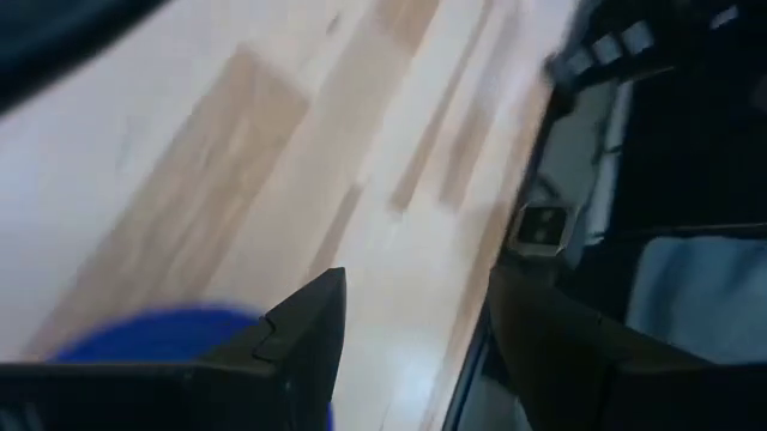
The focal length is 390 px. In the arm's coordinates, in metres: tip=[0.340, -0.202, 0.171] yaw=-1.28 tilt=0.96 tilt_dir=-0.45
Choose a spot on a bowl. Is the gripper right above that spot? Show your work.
Bowl: pixel (169, 339)
Spot straight below the gripper: (237, 310)
Error right in the picture ≈ -0.027 m
Error up in the picture ≈ -0.014 m
Picture right, in the arm's axes = (cos(yaw), sin(yaw)) = (cos(-1.28), sin(-1.28)) = (0.287, -0.958)
Picture up, in the arm's axes = (-sin(yaw), cos(yaw)) = (0.958, 0.287)
Move = error right × picture right + error up × picture up = -0.027 × (0.287, -0.958) + (-0.014) × (0.958, 0.287) = (-0.021, 0.022) m
Goal = tip + move = (0.340, -0.202) + (-0.021, 0.022) = (0.319, -0.180) m
Length of the move = √((-0.021)² + 0.022²) = 0.030 m
Lined up (within 0.02 m)? 0.030 ≥ 0.02, so no
